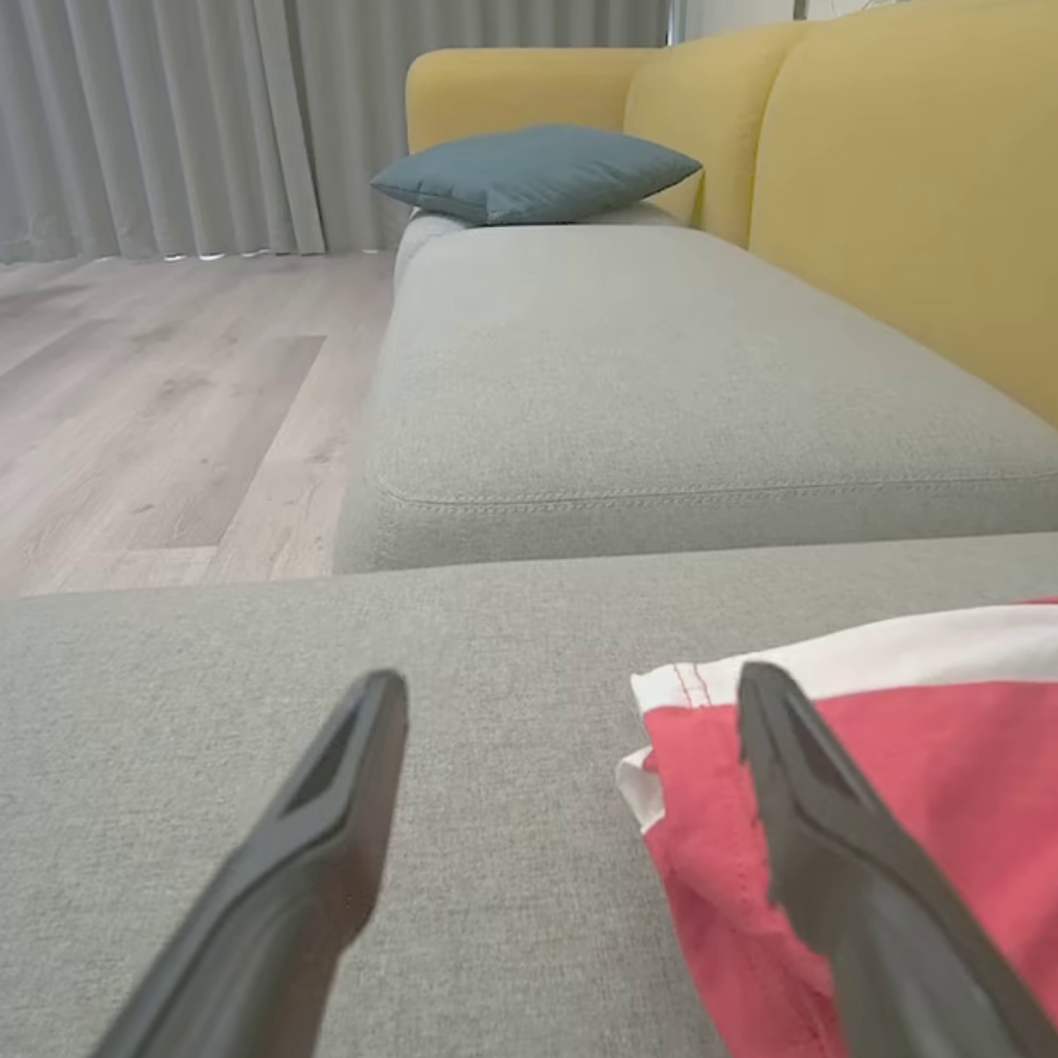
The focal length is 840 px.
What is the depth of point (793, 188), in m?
1.265
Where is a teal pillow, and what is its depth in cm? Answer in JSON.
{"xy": [556, 172], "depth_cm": 150.5}
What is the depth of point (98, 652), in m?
0.336
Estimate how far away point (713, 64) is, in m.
1.620
